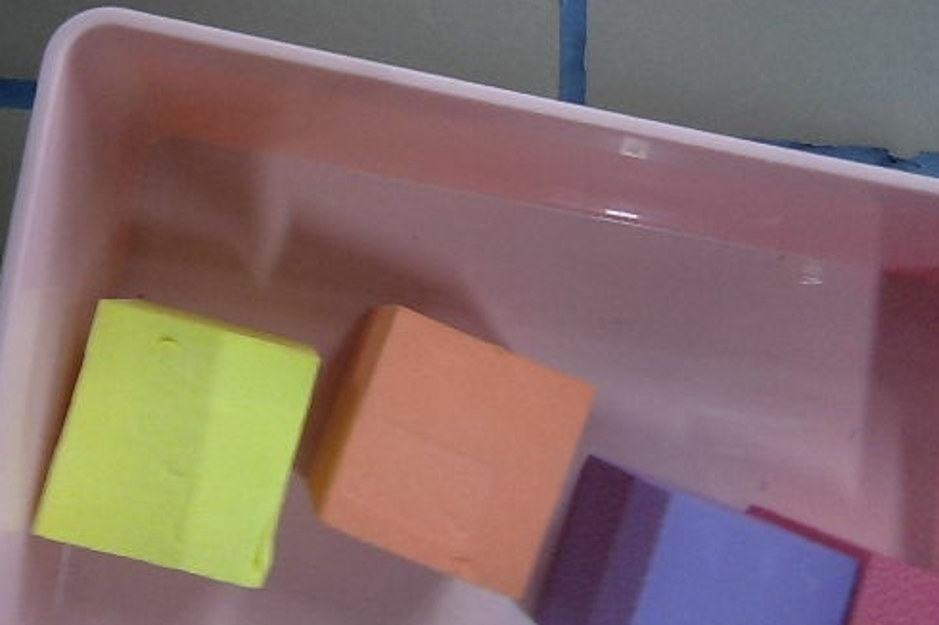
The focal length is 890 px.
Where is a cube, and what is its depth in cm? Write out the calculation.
Position in the image: (173, 459)
Edges: (147, 560), (206, 318)
Span in the image = √((206 - 147)² + (560 - 318)²) = 249 px
Physical span ≈ 6.3 cm
Depth = focal length · physical span / span in the image = 890 · 6.3 / 249 = 22.5 cm
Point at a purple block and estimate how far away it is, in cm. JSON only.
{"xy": [665, 578], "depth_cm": 24.8}
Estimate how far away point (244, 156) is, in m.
0.304
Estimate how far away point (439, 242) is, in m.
0.310
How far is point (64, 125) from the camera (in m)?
0.210
